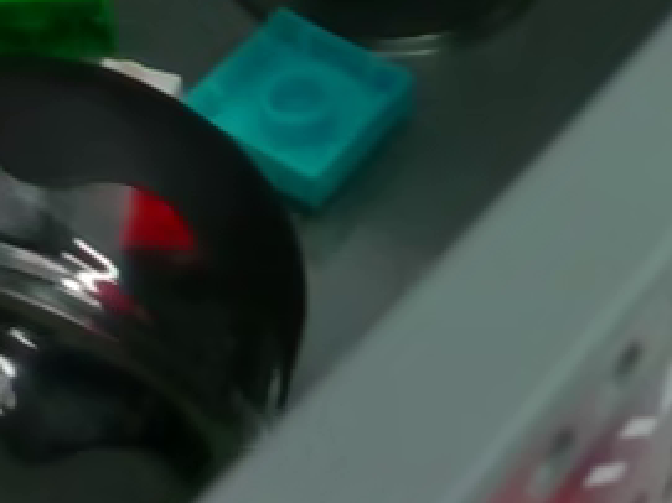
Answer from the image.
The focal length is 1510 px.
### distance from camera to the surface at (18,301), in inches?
7.2

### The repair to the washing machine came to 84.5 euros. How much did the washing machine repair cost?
The repair cost 84.5 euros.

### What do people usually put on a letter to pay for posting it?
A postage stamp

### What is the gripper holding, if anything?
Nothing that can be seen

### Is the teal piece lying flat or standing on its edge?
The teal piece is lying flat.

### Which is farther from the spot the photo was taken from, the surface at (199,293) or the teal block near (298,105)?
teal block near (298,105)

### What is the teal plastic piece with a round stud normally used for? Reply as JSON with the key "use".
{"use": "building things by joining it to other toy bricks"}

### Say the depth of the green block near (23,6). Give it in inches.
11.7

